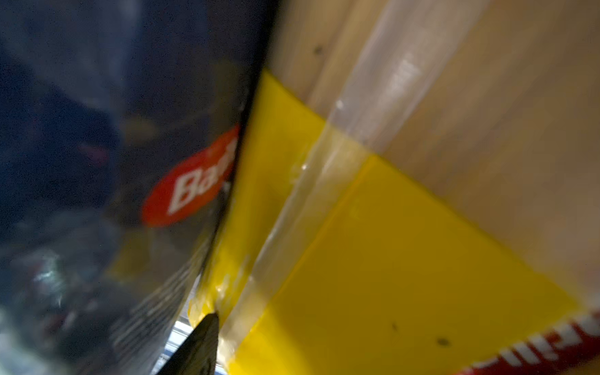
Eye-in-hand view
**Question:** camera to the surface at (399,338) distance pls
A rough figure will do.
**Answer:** about 0.06 m

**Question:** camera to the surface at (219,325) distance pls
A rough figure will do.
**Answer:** about 0.11 m

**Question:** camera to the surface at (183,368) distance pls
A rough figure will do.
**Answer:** about 0.06 m

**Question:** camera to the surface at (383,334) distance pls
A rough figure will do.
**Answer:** about 0.06 m

